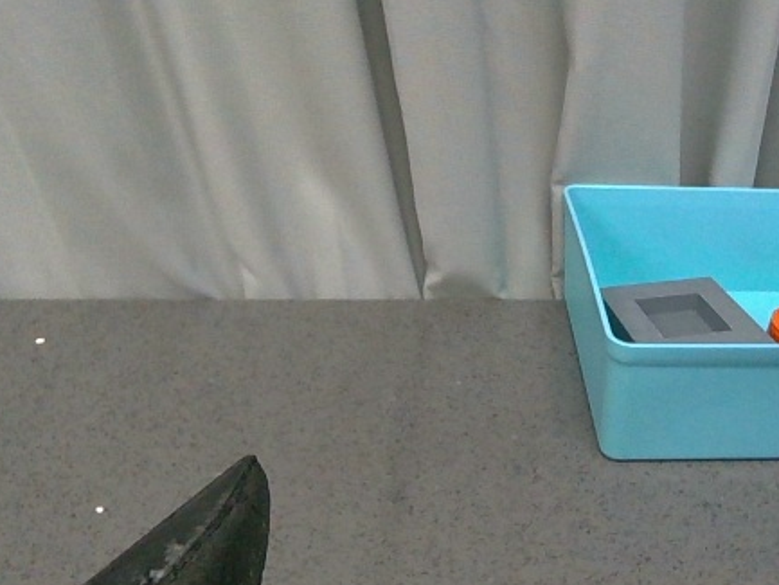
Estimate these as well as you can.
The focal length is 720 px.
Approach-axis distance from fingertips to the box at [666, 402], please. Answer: Something like 29.0 cm.
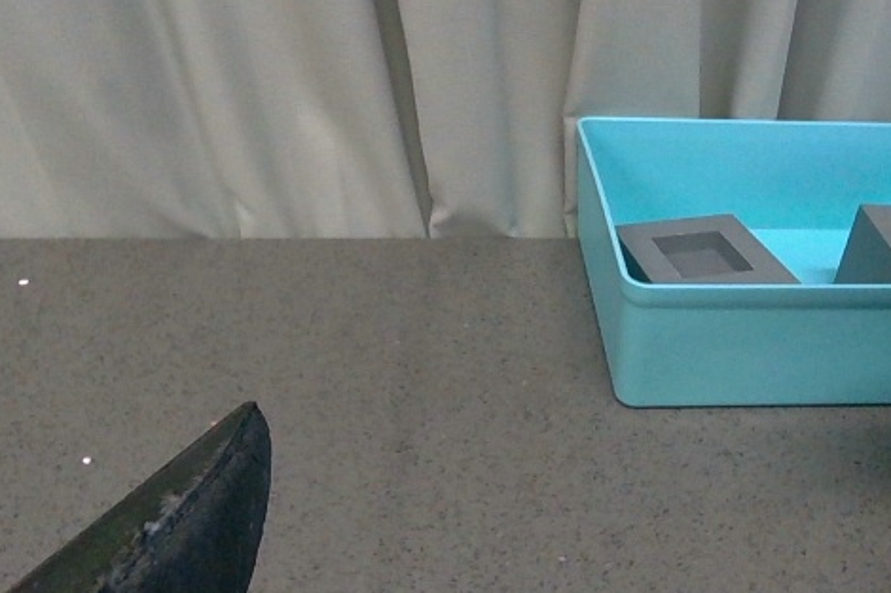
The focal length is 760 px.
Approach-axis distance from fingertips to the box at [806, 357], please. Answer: Something like 29.5 cm.
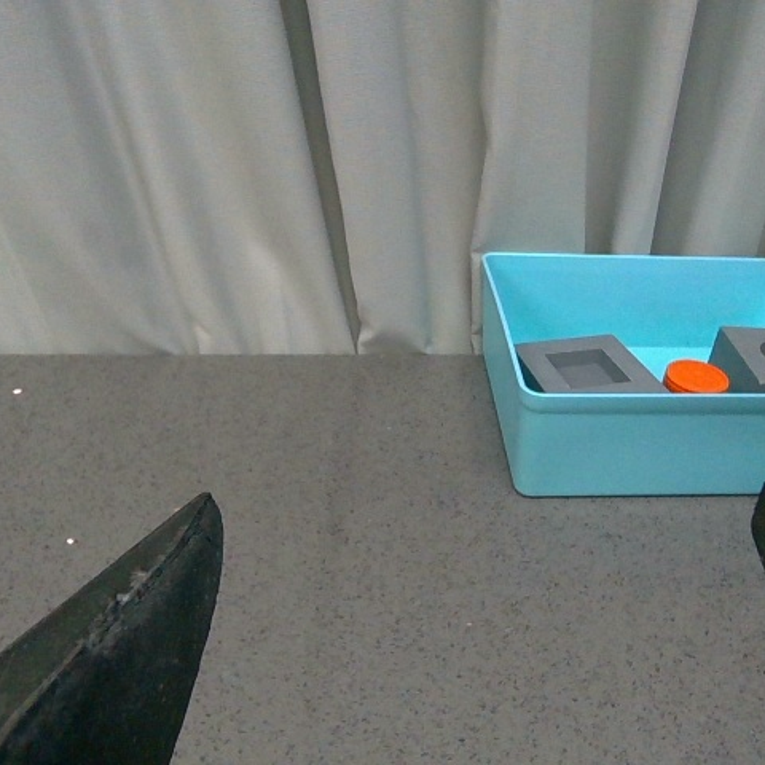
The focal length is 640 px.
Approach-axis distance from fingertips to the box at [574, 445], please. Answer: Something like 29.0 cm.
